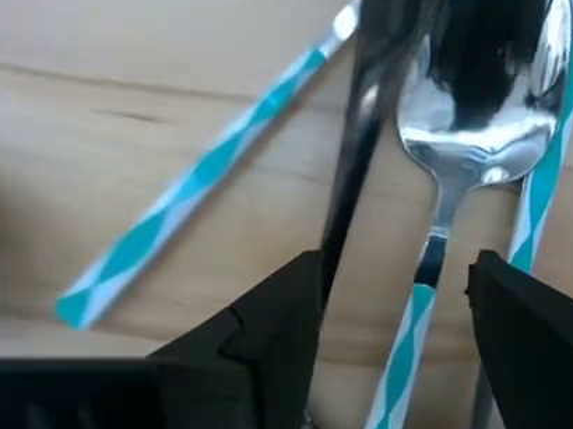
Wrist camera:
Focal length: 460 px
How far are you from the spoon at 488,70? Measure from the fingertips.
Close to 60 mm.
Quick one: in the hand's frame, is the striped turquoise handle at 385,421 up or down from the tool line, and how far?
It's 45 mm down.
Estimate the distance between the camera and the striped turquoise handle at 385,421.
I'd estimate 123 mm.
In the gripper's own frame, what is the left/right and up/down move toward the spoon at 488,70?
The gripper should go 27 mm right and 44 mm up.
